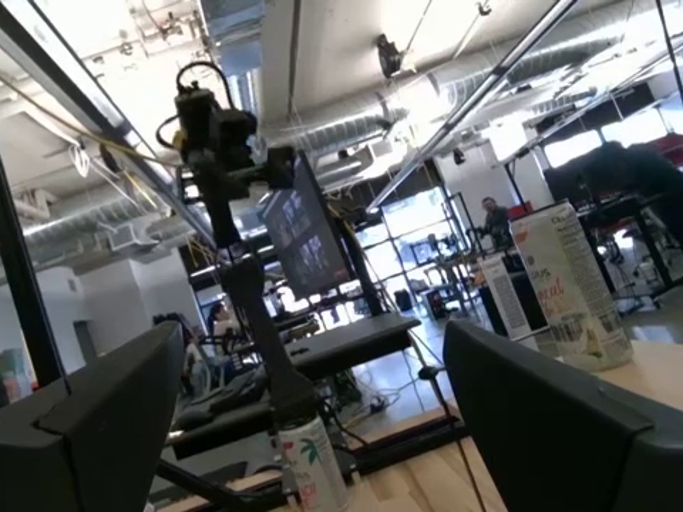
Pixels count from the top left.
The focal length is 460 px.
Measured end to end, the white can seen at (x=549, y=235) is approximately 15.6 cm.
